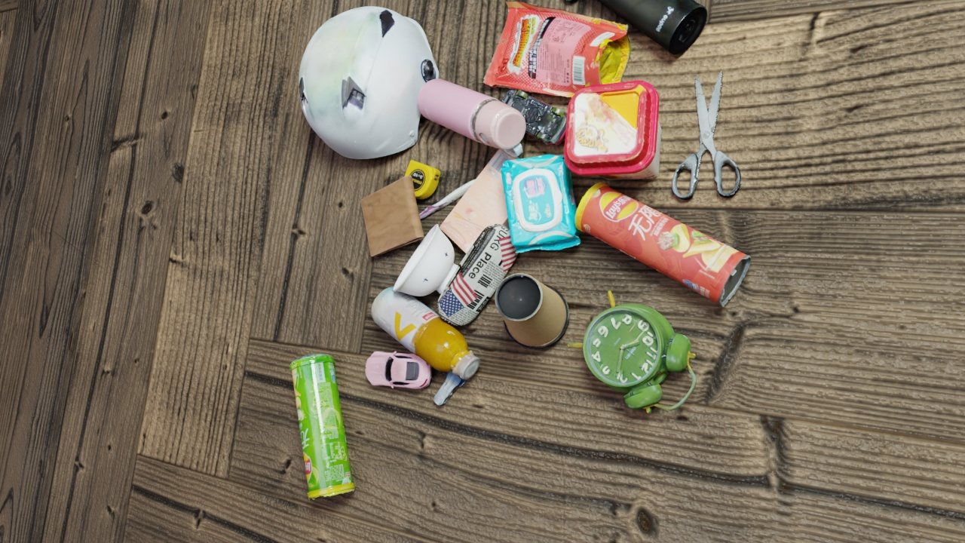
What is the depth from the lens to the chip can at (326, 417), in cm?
108.8
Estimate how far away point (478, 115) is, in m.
0.981
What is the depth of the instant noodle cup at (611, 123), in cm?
89.3
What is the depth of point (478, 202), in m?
1.012
